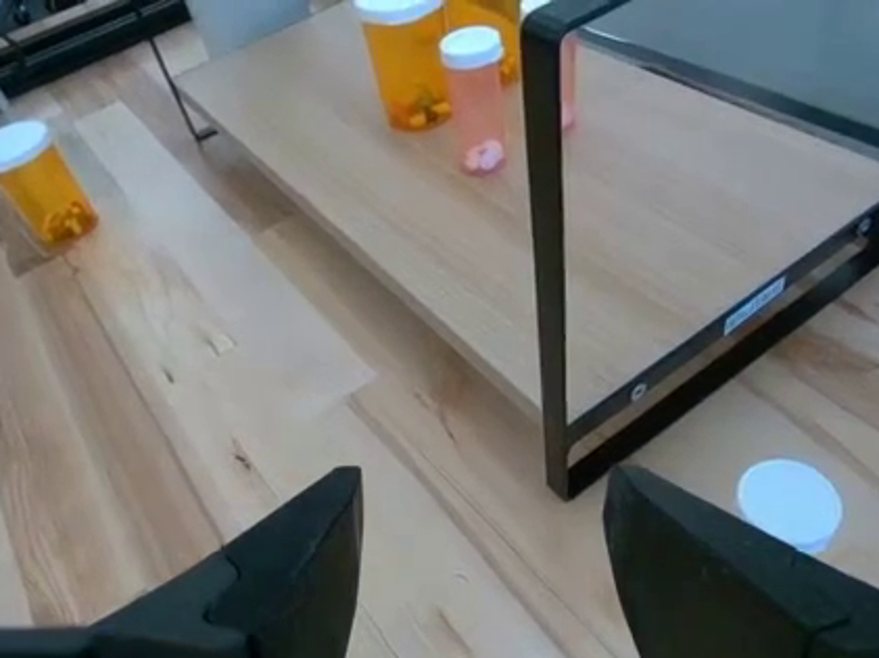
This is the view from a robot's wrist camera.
Excluding the object nearer the left edge of the view, which one remains, the small orange bottle at x=19, y=155 or the slim pink bottle at x=472, y=44? -> The slim pink bottle
Loading items starting from the right side of the image, is the small orange bottle at x=19, y=155 loaded before or after the slim pink bottle at x=472, y=44? -> After
If a horizontal line swept down the image from its top edge, which would it touch first, the slim pink bottle at x=472, y=44 or the small orange bottle at x=19, y=155? -> The slim pink bottle
